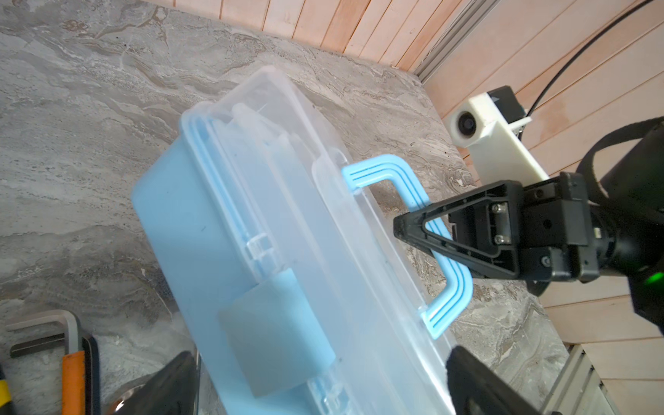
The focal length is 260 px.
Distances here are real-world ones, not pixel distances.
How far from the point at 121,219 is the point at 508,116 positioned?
0.349 metres

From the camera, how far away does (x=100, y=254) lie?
0.213m

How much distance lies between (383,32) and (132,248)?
64.0 cm

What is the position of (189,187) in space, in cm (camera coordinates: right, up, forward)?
(-6.5, 0.9, 11.4)

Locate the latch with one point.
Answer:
(275, 337)

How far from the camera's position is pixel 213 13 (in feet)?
1.418

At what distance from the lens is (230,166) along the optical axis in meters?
0.114

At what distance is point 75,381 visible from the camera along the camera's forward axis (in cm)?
16.7

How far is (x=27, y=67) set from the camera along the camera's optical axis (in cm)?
24.5

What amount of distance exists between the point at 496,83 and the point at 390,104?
0.939ft

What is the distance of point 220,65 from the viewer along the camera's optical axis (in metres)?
0.376

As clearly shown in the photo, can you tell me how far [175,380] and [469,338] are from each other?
1.456 feet

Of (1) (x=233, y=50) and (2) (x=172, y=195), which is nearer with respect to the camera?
(2) (x=172, y=195)

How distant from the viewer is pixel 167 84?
31.7 cm

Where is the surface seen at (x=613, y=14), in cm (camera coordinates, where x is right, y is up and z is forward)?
(51.9, 33.2, 51.0)

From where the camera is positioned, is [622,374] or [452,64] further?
[452,64]

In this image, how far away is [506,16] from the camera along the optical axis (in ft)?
2.046
